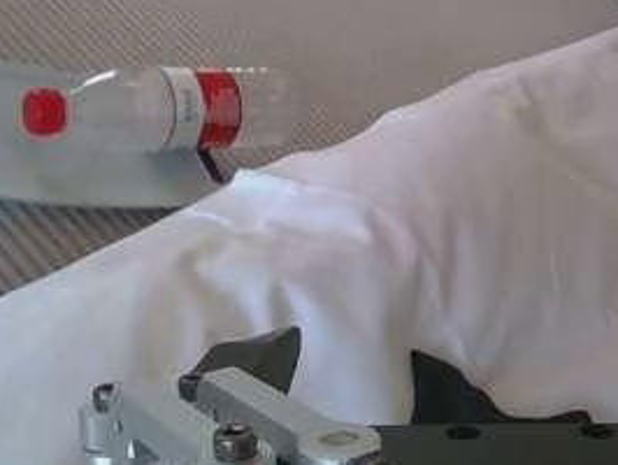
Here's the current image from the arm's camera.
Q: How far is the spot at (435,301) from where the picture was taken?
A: 433 millimeters
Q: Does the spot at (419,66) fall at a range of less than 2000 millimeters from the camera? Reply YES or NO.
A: YES
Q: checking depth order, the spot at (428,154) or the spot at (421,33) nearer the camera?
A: The spot at (428,154)
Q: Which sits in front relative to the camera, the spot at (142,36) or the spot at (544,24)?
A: The spot at (142,36)
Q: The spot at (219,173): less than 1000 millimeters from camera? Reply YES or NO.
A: YES
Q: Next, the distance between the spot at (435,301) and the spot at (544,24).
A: 999 millimeters
